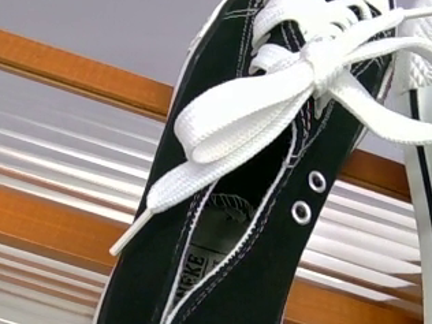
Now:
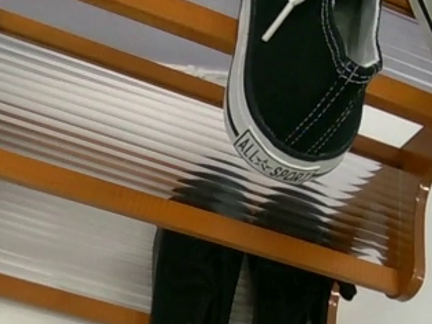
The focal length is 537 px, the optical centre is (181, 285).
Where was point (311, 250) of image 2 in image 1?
out of view
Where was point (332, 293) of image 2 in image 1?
out of view
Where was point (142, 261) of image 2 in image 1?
out of view
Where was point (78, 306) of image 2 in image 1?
out of view
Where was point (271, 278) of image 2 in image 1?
out of view
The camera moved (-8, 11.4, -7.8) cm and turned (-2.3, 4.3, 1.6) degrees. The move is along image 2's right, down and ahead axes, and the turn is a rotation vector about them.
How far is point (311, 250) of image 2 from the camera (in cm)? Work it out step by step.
In image 1: out of view, so can't triangulate
Depth by eye ≈ 41.7 cm
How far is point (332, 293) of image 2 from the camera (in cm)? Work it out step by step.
In image 1: out of view, so can't triangulate
Depth by eye ≈ 51.6 cm
